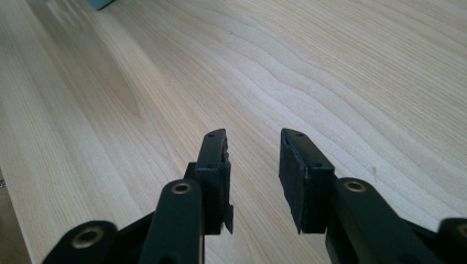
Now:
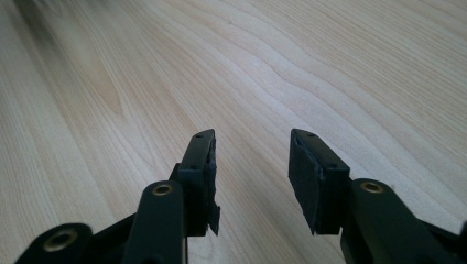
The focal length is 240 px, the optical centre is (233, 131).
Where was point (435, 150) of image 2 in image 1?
[409, 137]
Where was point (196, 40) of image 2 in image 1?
[202, 49]
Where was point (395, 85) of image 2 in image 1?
[376, 83]
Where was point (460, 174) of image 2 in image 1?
[430, 156]
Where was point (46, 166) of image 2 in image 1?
[74, 161]
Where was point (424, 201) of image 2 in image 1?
[400, 180]
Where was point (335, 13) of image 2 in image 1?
[323, 23]
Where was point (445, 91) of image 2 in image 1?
[418, 88]
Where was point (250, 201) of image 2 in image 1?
[253, 185]
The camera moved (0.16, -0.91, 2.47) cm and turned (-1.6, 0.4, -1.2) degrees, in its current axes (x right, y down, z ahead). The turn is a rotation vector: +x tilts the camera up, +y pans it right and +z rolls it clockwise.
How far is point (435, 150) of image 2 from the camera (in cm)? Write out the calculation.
Match in image 1: (409, 137)
Lens distortion: small
With the camera's turn undone = (409, 137) rotated by (1.6, -0.4, 1.2) degrees = (406, 134)
Disparity in x = 406 - 435 = -29 px
Pixels from centre = 406 - 233 = 173 px
Depth = (focal length × move right - pixels from centre × move ahead) / disparity = (240 × 0.16 - 173 × 2.47) / (-29) = (38.4 - 427.31) / (-29) = -388.91 / (-29) = 13.4 cm
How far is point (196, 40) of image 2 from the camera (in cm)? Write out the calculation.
Match in image 1: (202, 49)
Lens distortion: small
With the camera's turn undone = (202, 49) rotated by (1.6, -0.4, 1.2) degrees = (202, 41)
Disparity in x = 202 - 196 = 6 px, too small to triangulate
Depth ≈ 19.4 cm
